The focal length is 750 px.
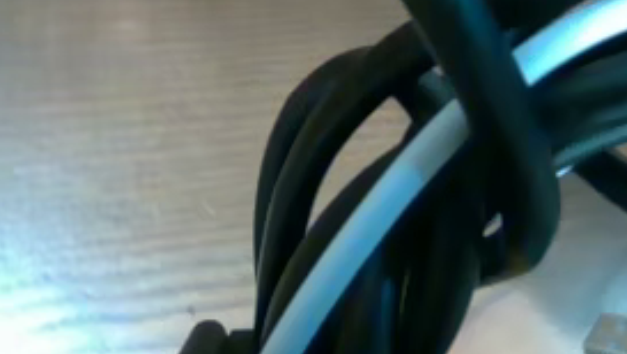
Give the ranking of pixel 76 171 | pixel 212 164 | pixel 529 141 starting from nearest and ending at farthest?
pixel 529 141 → pixel 76 171 → pixel 212 164

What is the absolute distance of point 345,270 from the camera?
0.072m

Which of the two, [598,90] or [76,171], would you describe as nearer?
[598,90]

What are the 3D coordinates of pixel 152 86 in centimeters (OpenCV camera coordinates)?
(-5.8, -3.3, 26.8)

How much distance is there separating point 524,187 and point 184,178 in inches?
8.66

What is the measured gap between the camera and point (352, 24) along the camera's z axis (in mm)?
304

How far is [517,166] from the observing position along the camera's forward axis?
69 millimetres

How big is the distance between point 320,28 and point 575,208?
17.1 centimetres

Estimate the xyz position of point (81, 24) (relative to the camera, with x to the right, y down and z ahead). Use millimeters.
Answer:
(-80, -53, 253)

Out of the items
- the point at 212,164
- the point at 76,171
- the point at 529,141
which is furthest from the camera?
the point at 212,164

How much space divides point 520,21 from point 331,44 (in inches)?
9.08

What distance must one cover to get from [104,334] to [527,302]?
8.07 inches

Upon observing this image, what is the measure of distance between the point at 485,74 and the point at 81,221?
22.1cm

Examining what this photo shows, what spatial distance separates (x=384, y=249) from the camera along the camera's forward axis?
0.242 ft

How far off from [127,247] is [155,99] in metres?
0.054

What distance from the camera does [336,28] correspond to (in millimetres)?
300

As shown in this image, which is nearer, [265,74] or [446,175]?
[446,175]

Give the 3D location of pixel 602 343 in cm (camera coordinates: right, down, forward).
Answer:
(14.5, 8.3, 38.3)

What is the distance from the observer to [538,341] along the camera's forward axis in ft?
1.245

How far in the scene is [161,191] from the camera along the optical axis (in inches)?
10.86

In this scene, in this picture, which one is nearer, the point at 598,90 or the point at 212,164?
the point at 598,90

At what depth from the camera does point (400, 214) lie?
72 mm

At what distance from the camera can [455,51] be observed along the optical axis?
2.64 inches
